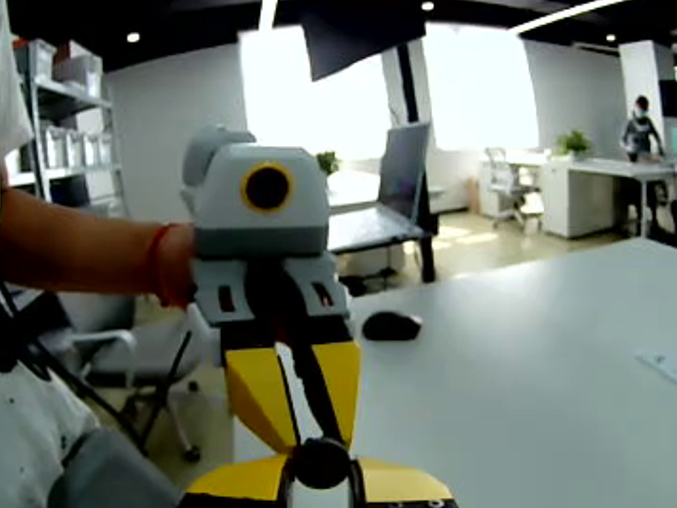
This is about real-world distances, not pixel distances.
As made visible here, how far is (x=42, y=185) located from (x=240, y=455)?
1835mm

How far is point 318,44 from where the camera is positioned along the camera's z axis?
1.119 metres

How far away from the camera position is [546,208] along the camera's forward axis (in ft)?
12.676

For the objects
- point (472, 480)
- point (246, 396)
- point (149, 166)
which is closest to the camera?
point (246, 396)

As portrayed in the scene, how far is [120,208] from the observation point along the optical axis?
9.834ft

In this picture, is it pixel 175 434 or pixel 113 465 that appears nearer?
pixel 113 465

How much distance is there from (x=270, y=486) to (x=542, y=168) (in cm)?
445.4

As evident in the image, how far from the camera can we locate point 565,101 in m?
4.913

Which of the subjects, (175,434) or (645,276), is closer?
(645,276)

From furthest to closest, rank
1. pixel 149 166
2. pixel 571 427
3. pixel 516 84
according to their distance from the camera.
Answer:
pixel 516 84 > pixel 149 166 > pixel 571 427

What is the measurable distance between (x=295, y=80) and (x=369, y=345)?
418.5cm

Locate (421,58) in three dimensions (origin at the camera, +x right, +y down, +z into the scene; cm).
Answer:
(105.7, -243.5, 454.3)

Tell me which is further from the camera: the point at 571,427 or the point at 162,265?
the point at 571,427

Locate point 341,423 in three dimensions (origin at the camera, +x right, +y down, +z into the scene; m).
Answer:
(0.002, 0.070, 0.157)

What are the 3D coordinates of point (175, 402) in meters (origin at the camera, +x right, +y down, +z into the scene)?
(-0.763, 0.703, 1.709)

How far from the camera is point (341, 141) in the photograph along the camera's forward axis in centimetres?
442.0

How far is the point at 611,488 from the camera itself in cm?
28.0

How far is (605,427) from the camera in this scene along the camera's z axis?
14.36 inches

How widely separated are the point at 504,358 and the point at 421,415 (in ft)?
0.584

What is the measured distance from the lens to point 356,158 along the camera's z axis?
447.4cm

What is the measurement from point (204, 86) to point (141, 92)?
747 millimetres

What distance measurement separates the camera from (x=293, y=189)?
0.215m

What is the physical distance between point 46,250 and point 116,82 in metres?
4.685
